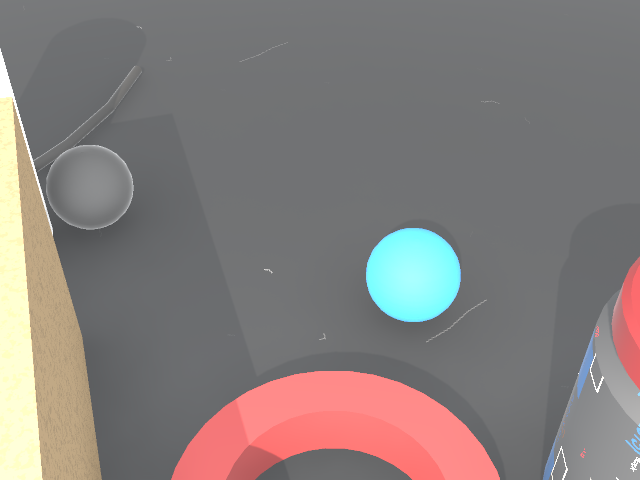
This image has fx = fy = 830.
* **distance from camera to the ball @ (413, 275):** 0.331 m
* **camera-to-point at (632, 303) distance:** 0.223 m
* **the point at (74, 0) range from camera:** 0.568 m
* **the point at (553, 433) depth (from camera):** 0.318 m
